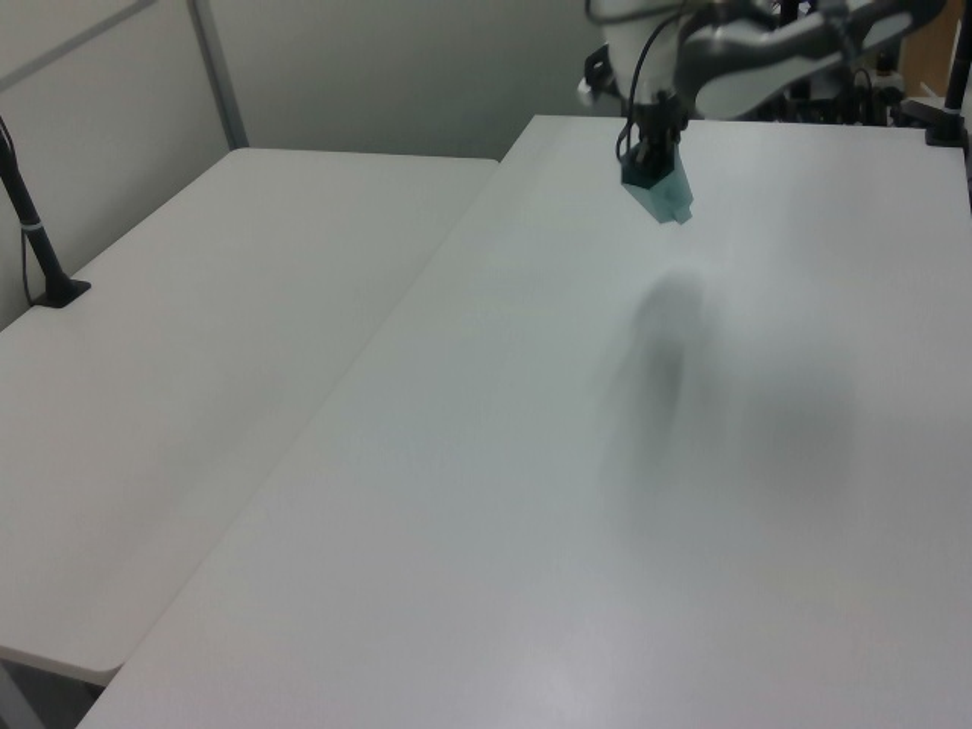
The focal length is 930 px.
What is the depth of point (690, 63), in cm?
92.8
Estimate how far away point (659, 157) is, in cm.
120.5
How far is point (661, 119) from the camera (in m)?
1.12
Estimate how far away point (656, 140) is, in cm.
116.7
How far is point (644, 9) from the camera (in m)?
0.95
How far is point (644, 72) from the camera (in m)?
1.04
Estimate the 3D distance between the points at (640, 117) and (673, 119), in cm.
4.0
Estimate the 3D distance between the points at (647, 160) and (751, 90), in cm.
24.8
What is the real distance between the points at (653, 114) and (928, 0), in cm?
33.8
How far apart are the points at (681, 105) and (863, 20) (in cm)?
27.9
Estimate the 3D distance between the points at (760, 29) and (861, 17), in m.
0.10
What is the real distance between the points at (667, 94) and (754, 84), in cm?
16.7
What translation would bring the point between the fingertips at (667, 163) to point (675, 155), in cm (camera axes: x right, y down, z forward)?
0.7, -0.7, -1.7
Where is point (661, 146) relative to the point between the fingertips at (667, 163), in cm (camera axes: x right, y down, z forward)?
-2.1, -0.7, -6.6
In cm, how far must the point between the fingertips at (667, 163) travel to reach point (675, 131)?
7.1
